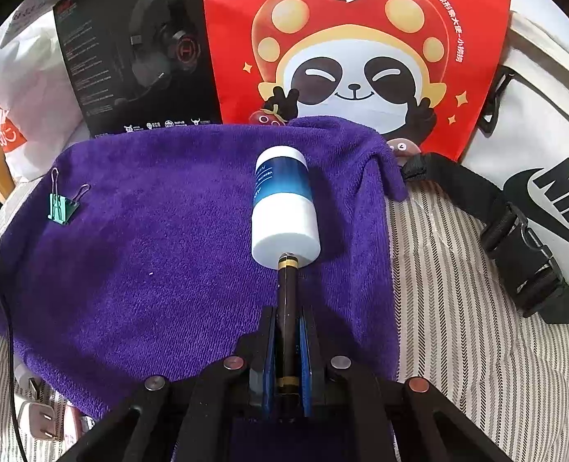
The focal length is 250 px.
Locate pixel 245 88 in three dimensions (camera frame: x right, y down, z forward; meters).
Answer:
(-0.032, -0.117, 0.182)

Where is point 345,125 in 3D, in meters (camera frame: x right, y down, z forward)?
(0.044, -0.077, 0.168)

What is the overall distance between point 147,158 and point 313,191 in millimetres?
155

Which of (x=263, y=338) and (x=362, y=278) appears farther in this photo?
(x=362, y=278)

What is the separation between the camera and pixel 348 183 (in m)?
0.169

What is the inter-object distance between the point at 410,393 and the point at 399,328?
0.073 meters

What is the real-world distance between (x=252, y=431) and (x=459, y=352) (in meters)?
0.123

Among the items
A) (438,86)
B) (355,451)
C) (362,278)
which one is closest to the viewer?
(355,451)

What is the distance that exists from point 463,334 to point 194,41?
30.0 centimetres

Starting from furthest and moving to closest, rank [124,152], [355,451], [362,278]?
1. [124,152]
2. [362,278]
3. [355,451]

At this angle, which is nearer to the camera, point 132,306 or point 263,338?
point 263,338

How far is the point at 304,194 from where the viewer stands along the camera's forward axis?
0.446ft

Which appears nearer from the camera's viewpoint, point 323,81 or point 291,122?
point 323,81

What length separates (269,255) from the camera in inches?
5.10

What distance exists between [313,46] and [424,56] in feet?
0.265

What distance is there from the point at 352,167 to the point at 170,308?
147 millimetres

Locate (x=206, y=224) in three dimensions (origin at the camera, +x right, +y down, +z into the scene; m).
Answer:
(-0.053, -0.005, 0.166)

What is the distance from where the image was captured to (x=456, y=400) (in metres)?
0.092

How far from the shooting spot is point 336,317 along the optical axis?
122 mm

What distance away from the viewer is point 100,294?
0.133m

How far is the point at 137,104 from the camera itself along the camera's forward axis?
0.220m

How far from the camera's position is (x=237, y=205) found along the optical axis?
0.573 ft

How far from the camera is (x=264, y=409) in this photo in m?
0.059
